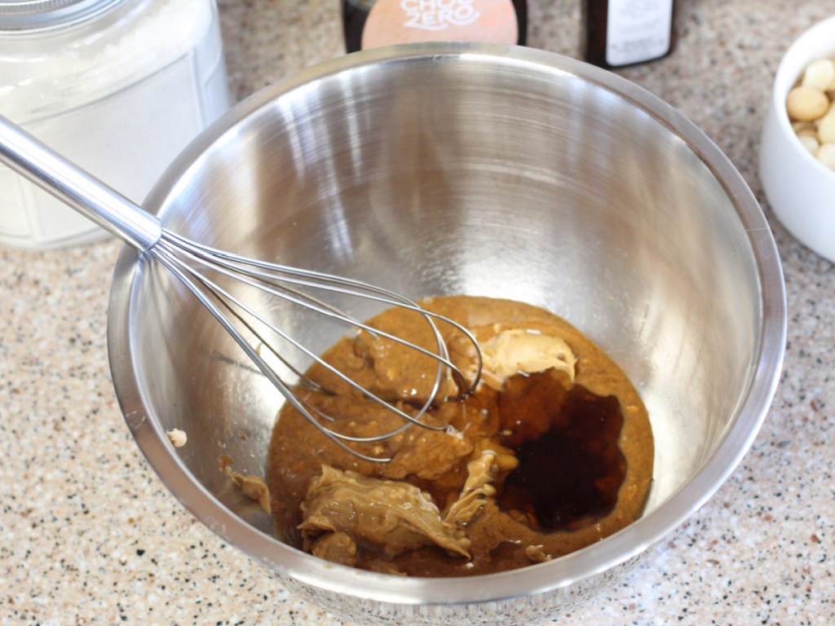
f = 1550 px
ok so the brown batter mixture and the metal bowl rim, which one is further away from the camera in this shot
The brown batter mixture

How much is the width of the brown batter mixture in centimeters? Round it.
Roughly 15 centimeters

Before I do anything, I need to know how wide the metal bowl rim is. Measure in centimeters. Round it.
Roughly 21 centimeters

To pick up the dark brown syrup, how wide is it across in centimeters? Round it.
Roughly 5 centimeters

How distant is the dark brown syrup near (560,452) from the metal bowl rim near (509,579) in centimeters? Round it.
Roughly 13 centimeters

